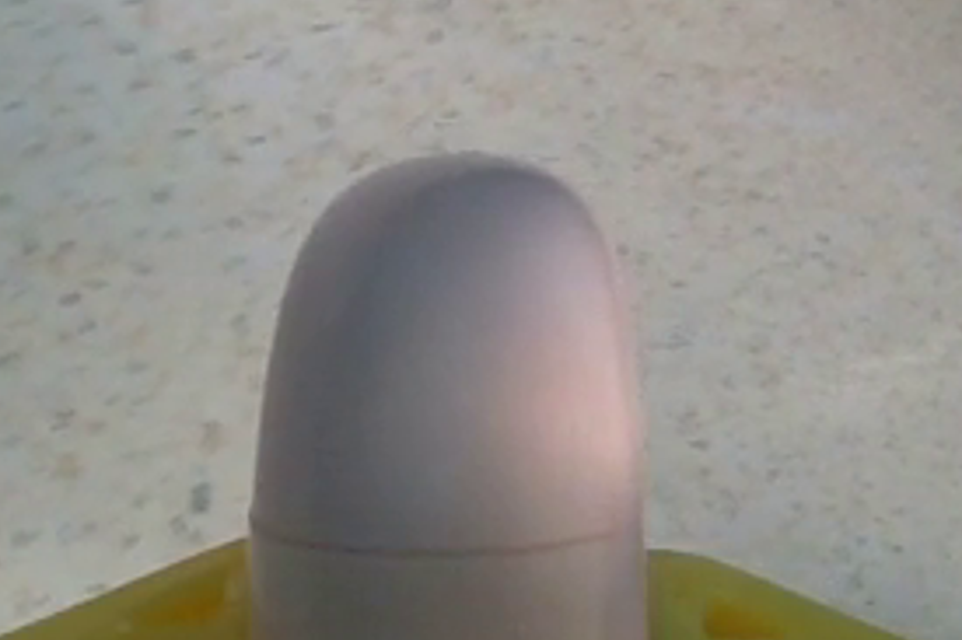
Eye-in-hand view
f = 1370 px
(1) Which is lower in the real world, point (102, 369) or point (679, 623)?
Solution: point (102, 369)
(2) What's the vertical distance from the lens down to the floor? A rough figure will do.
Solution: 20 centimeters
